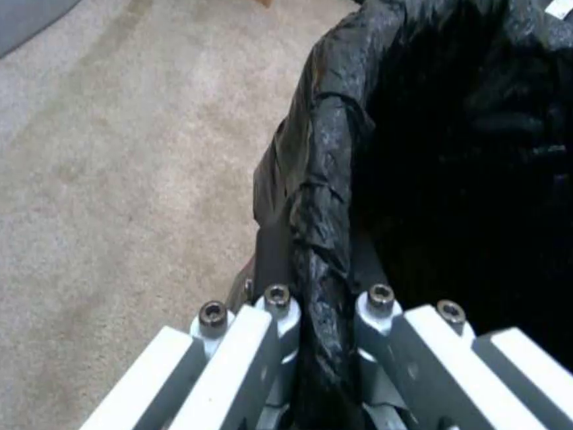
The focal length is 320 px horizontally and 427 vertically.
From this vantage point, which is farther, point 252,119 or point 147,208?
point 252,119

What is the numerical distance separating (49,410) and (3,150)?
0.291 m

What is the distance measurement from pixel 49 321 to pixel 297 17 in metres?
0.889

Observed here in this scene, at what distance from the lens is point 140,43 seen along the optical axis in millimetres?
661

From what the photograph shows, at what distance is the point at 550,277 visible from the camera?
20.4 cm

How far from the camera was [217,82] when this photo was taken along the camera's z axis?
677 mm

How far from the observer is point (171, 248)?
1.437 feet

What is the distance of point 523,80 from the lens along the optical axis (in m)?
0.164

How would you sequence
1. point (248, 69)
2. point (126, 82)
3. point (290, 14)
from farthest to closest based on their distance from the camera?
point (290, 14) > point (248, 69) > point (126, 82)

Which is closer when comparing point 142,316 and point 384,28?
point 384,28

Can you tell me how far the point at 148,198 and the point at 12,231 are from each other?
0.161 meters

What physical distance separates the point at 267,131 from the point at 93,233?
1.133 feet

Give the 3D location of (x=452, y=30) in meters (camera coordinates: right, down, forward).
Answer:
(0.075, -0.063, 0.148)

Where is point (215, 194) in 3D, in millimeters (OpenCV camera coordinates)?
(-113, -24, 515)

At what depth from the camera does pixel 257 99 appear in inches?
27.23

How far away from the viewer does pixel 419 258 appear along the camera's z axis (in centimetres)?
22.9

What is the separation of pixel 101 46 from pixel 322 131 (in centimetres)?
66.9

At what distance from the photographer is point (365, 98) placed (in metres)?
0.115

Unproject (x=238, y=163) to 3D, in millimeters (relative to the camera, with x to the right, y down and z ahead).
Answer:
(-84, -67, 568)

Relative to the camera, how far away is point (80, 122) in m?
0.502

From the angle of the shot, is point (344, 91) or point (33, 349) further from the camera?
point (33, 349)

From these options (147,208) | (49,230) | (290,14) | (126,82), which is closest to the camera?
(49,230)

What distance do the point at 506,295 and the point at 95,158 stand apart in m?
0.515
